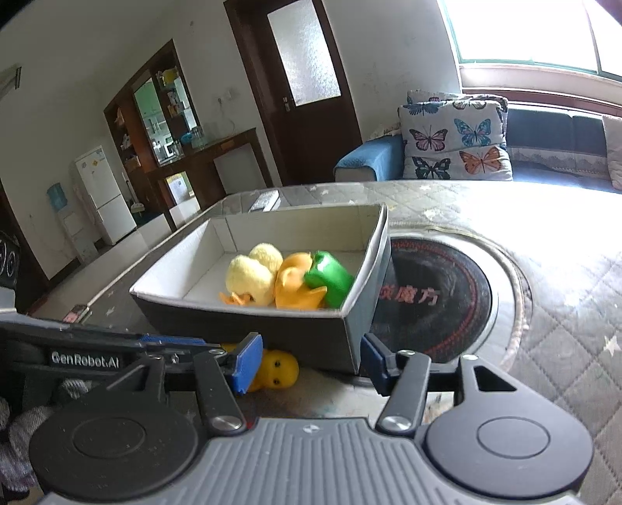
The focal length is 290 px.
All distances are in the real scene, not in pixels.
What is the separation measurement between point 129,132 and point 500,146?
4.229 metres

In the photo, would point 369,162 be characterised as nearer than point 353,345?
No

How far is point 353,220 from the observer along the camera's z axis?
356 millimetres

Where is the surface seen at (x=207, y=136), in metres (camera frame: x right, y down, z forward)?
(-1.061, -1.363, 2.603)

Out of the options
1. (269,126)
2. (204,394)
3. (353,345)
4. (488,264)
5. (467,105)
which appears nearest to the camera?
(204,394)

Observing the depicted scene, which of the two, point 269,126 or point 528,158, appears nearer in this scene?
point 528,158

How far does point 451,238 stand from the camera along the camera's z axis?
0.363 m

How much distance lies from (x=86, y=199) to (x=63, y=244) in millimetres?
727

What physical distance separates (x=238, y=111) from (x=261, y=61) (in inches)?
20.56

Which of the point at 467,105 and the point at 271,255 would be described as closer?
the point at 271,255

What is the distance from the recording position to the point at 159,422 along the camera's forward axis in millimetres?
52

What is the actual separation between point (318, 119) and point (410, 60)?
0.987 meters

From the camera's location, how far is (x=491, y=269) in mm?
290

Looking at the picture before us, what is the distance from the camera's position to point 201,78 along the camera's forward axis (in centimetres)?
226.6

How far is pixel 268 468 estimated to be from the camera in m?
0.044

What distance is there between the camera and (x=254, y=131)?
236.9cm

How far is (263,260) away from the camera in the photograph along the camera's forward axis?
0.326 m

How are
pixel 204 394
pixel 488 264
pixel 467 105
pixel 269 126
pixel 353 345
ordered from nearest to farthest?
pixel 204 394 → pixel 353 345 → pixel 488 264 → pixel 467 105 → pixel 269 126

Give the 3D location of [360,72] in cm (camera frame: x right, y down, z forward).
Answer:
(34.3, -139.7, 168.3)

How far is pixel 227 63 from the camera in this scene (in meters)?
2.075

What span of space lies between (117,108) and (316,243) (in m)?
4.548

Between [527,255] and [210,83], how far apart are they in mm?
2958

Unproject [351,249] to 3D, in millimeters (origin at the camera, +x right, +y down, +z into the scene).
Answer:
(53, -28, 384)
